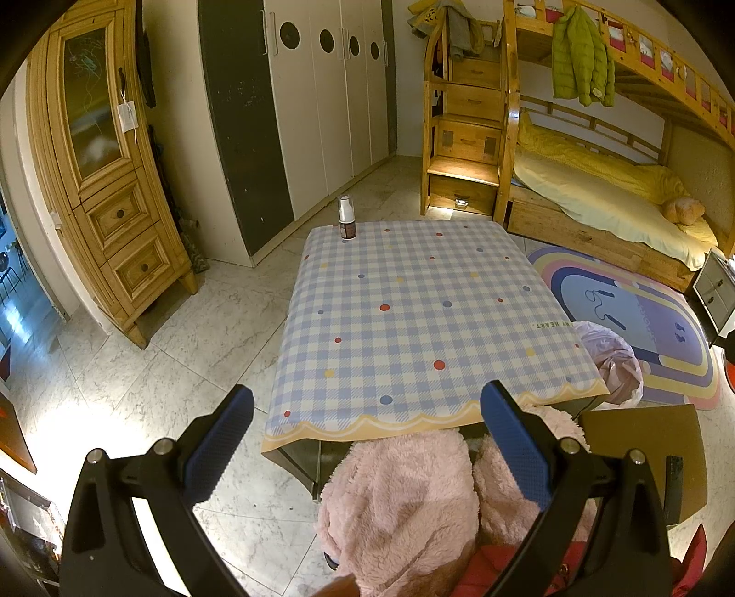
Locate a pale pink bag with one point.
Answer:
(613, 365)

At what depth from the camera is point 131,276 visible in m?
0.810

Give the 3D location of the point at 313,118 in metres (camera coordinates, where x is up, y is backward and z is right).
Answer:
(1.081, -1.308, -0.298)

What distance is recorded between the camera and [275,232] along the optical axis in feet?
4.470

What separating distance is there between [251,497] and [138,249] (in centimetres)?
95.3

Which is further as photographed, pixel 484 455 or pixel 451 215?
pixel 451 215

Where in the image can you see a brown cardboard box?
(639, 429)

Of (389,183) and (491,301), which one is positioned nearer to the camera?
(491,301)

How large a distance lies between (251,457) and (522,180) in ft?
5.346

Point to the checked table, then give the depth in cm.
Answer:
(414, 312), 42.4 cm

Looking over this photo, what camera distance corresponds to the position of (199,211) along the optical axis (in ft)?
3.731

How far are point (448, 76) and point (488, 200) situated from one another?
3.730ft

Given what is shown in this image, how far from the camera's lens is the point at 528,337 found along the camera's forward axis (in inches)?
14.63

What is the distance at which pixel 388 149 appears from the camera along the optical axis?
2.406 metres

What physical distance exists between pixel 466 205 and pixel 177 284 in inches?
66.95

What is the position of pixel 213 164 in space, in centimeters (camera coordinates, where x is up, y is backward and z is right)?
(59.7, -92.5, -62.7)

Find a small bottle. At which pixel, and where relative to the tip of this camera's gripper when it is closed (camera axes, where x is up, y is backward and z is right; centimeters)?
[347,217], offset (22.4, -42.8, -3.9)

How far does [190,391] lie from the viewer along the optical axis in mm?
811

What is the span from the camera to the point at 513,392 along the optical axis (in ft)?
1.003

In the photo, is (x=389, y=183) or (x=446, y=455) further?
(x=389, y=183)

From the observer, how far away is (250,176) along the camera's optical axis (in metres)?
1.072
